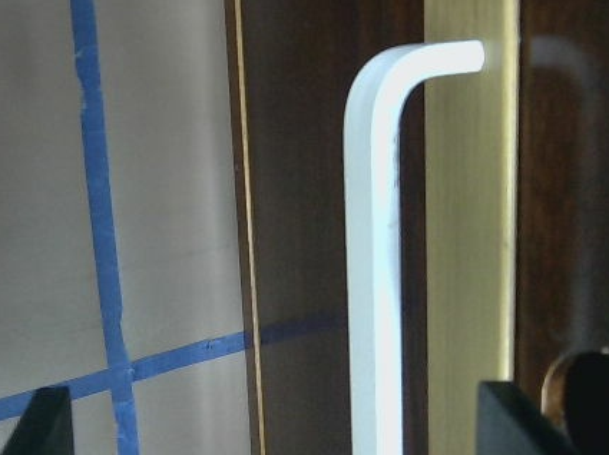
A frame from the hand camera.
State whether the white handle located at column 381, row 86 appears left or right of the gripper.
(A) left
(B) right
B
